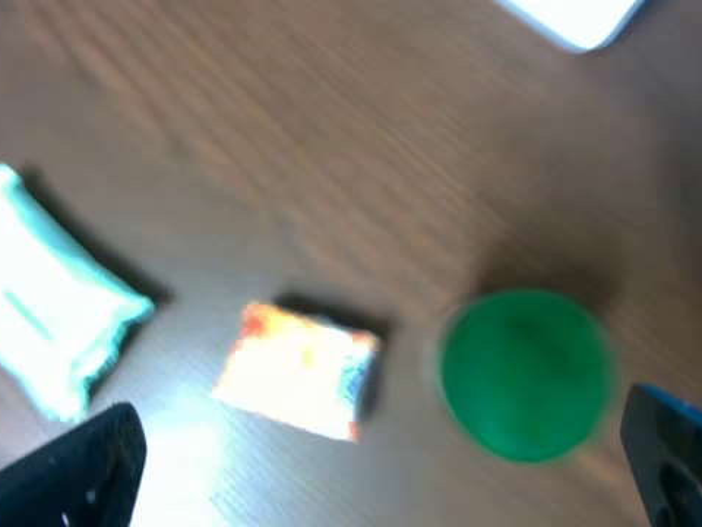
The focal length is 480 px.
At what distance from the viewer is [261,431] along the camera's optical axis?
27.0cm

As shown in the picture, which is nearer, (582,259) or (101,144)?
(582,259)

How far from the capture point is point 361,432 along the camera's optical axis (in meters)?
0.27

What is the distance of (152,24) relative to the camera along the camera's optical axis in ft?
1.00

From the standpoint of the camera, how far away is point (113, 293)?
0.874 ft

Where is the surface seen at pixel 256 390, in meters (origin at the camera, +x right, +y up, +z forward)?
(-0.047, -0.064, 0.241)

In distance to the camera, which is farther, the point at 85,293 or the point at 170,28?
the point at 170,28

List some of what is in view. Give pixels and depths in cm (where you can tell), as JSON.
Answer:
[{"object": "white scanner", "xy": [574, 15]}, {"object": "orange packet", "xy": [299, 371], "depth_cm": 24.0}, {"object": "pale blue wipes pack", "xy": [27, 287], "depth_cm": 26.4}, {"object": "green-lidded jar", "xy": [522, 372], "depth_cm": 17.8}]

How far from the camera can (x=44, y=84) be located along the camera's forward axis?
12.10 inches

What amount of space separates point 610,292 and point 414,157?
0.446 ft

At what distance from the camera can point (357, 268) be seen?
275mm

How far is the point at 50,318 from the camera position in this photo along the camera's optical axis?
0.859 feet

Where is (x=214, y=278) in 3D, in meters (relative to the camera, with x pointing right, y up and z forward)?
(-0.080, -0.009, 0.282)

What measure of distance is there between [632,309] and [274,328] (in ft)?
0.65

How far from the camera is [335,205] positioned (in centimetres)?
28.0

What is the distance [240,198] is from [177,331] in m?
0.09

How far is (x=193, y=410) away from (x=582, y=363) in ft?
0.68

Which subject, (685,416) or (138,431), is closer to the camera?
(685,416)
